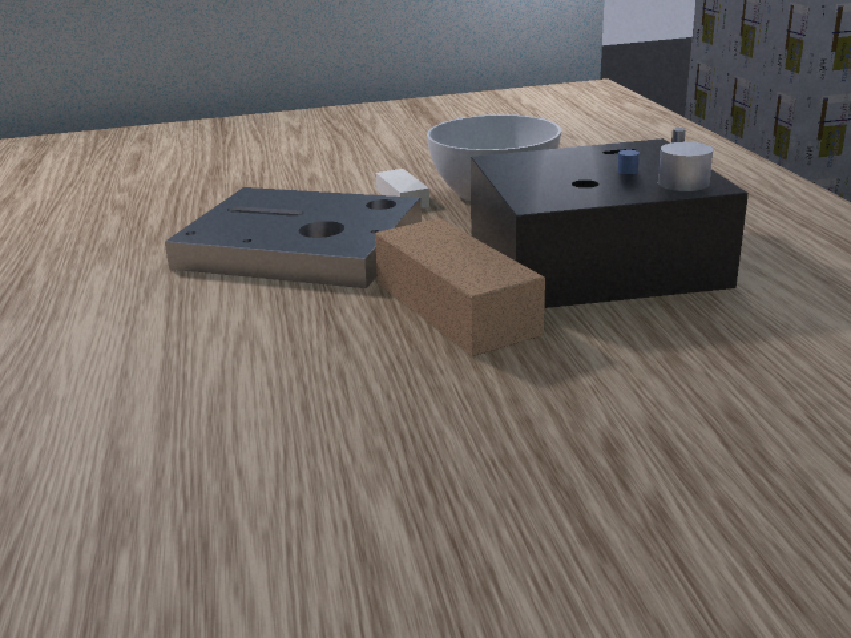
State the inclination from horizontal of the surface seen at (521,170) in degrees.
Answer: approx. 0 deg
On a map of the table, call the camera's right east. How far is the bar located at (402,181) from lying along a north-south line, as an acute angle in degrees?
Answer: approx. 21 deg
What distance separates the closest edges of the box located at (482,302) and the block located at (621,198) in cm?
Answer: approx. 0.5 cm
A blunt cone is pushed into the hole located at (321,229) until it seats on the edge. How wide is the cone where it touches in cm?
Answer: approx. 3.4 cm
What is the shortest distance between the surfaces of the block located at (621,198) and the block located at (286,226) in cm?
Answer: approx. 4.7 cm
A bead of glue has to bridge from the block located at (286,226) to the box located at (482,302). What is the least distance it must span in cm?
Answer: approx. 0.5 cm
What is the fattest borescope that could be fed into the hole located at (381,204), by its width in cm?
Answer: approx. 2.4 cm
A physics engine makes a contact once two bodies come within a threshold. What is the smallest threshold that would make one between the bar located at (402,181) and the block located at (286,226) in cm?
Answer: approx. 2.6 cm
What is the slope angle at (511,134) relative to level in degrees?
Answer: approx. 75 deg
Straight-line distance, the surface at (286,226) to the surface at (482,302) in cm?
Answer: approx. 21.5 cm
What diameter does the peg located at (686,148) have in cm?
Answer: approx. 3.1 cm
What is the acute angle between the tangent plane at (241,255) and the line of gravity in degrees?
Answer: approx. 1 deg
